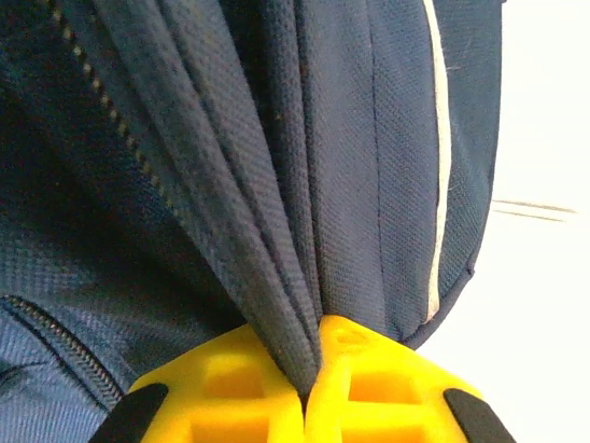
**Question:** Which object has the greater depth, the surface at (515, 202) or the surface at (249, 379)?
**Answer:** The surface at (515, 202)

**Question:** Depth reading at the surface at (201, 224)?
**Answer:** Approximately 61 mm

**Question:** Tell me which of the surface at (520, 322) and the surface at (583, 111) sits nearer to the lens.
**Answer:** The surface at (583, 111)

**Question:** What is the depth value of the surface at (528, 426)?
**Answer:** Approximately 594 mm

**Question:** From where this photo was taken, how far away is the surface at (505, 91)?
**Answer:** Approximately 570 mm

